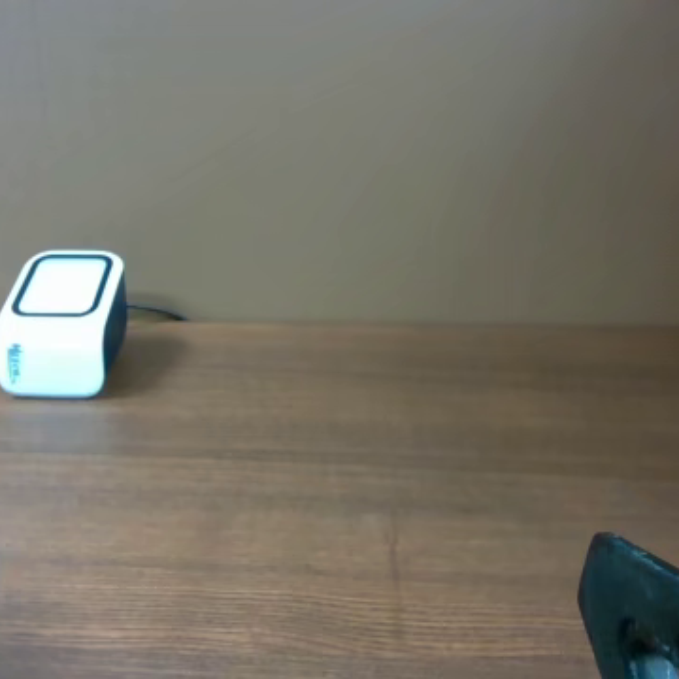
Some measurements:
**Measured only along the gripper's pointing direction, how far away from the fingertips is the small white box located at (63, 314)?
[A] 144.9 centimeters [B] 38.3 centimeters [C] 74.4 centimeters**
B

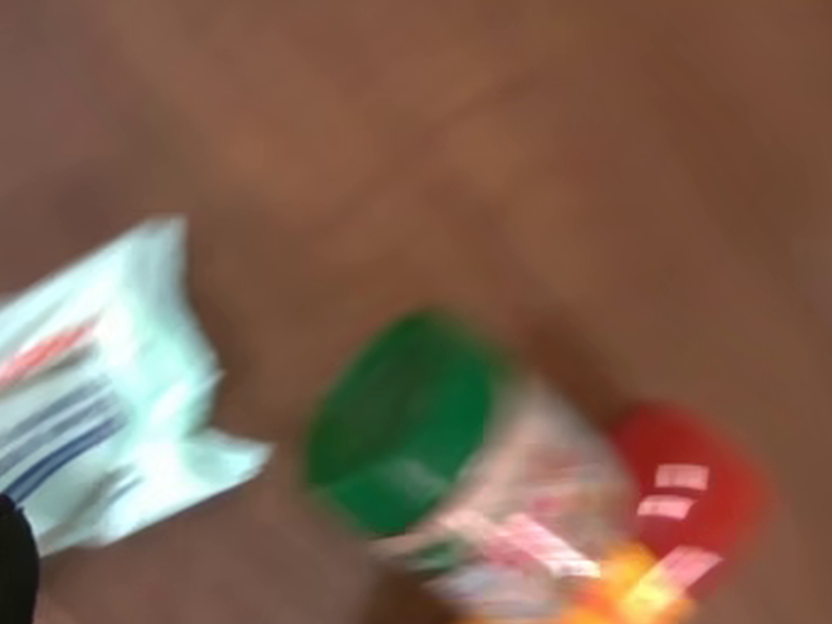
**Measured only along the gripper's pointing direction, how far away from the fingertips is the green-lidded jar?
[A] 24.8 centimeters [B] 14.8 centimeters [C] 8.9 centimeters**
C

